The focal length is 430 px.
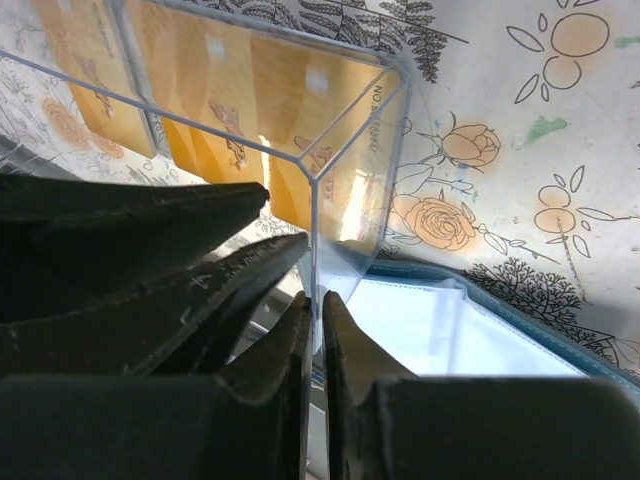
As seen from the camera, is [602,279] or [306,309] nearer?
[306,309]

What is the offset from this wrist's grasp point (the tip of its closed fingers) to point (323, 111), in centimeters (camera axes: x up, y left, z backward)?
(6.7, -0.2, -0.9)

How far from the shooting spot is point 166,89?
199 mm

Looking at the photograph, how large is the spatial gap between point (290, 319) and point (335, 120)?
78 mm

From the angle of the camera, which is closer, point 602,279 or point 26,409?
point 26,409

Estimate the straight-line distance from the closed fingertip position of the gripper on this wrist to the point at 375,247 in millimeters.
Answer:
58

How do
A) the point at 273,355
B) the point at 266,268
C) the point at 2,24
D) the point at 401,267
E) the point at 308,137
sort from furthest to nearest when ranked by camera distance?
the point at 2,24, the point at 401,267, the point at 308,137, the point at 266,268, the point at 273,355

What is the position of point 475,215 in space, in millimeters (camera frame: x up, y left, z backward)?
(9, -59, -163)

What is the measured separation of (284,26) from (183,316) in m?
0.110

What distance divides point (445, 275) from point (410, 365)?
0.298 feet

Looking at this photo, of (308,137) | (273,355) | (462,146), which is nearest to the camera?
(273,355)

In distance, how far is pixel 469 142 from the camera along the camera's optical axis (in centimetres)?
14.4

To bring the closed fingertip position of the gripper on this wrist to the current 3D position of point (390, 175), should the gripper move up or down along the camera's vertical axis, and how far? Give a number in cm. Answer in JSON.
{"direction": "up", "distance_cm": 4.5}

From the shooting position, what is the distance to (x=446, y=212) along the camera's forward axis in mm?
169

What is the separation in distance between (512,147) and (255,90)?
0.097m

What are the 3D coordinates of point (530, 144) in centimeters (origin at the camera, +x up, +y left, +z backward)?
(3.0, -6.5, -13.4)

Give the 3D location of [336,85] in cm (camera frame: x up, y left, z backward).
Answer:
(5.3, -0.6, -15.0)

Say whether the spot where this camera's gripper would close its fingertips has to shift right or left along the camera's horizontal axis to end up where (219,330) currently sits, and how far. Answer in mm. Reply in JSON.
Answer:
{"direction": "left", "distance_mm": 25}

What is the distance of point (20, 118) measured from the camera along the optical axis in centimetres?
31.8

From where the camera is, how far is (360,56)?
0.472 feet

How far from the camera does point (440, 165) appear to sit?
156mm

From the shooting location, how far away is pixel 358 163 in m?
0.156

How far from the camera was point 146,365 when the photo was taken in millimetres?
79

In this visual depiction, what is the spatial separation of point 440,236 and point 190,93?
12.5 centimetres

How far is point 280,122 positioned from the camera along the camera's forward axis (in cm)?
17.2

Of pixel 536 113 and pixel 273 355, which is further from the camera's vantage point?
pixel 536 113

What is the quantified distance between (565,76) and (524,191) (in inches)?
1.59
